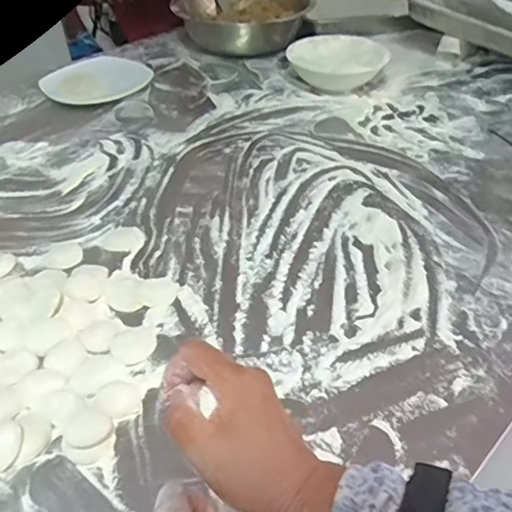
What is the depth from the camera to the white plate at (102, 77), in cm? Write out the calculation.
Edge pixels: (43, 93), (151, 69)
Real size across the line of sight: about 20.8 cm
Size in the image = sqrt((151 - 43)^2 + (93 - 69)^2) = 111 px
Focal length: about 540 px
Distance = focal length * real size / size in the image = 540 * 20.8 / 111 = 101.2 cm
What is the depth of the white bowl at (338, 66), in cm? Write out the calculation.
Edge pixels: (286, 56), (390, 56)
Real size across the line of sight: about 18.9 cm
Size in the image = 390 - 286 = 104 px
Distance = focal length * real size / size in the image = 540 * 18.9 / 104 = 98.1 cm
